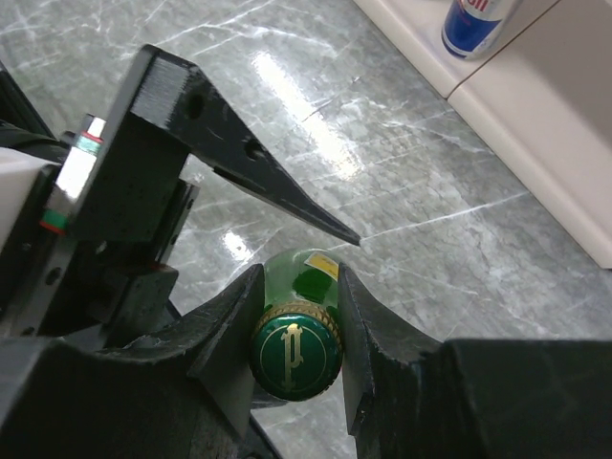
measured depth of the surface at (71, 197) - 10.8 cm.
the surface at (474, 296) vs the surface at (32, 283) closest - The surface at (32, 283).
sensor-to-surface at (220, 305) distance - 10.2 cm.
direct distance the surface at (220, 305)–the surface at (32, 283) - 6.1 cm.
farther of the surface at (233, 223) and the surface at (54, 185) - The surface at (233, 223).
the surface at (378, 321) depth (from camera) - 9.0 cm.
